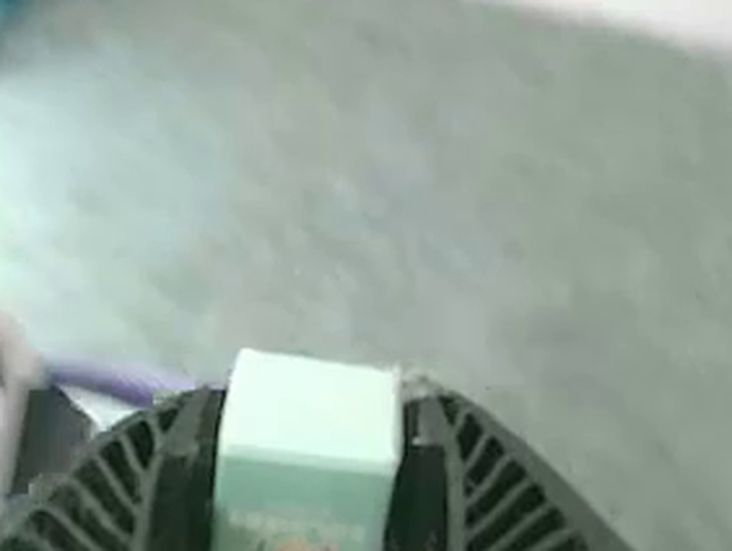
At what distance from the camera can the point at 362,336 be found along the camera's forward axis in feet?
1.57

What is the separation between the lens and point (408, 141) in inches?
21.72

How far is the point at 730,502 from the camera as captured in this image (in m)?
0.40

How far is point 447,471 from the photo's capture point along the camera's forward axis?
118 millimetres

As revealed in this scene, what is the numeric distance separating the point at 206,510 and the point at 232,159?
45.5 centimetres

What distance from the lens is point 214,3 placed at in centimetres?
65.7

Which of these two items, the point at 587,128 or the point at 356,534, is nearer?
the point at 356,534

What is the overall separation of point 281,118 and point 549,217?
0.502 ft

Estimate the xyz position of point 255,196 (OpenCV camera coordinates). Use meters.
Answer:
(-0.052, -0.037, 0.547)

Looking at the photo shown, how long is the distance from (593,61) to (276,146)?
16.0 cm

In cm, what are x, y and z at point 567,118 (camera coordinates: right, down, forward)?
(9.4, -7.3, 54.1)

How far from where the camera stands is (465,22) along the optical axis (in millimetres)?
603

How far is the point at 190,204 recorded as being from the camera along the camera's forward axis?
1.808ft

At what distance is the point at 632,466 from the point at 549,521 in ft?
1.06

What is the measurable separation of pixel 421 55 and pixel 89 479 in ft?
1.64

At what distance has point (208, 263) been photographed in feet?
1.72

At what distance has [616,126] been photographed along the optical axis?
20.93 inches

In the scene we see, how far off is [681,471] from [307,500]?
31.8cm

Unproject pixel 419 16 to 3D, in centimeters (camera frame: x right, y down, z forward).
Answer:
(2.8, -13.7, 61.4)
